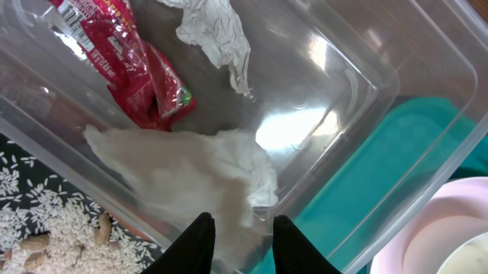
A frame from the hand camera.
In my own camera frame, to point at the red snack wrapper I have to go up.
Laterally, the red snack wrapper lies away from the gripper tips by 0.069 metres to the left.
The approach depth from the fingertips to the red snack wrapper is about 0.109 metres.
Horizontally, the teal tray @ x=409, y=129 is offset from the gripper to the right.
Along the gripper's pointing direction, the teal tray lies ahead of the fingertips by 0.136 metres.
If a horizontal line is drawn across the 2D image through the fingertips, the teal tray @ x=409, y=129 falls above it.
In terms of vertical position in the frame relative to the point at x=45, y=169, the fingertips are further down.
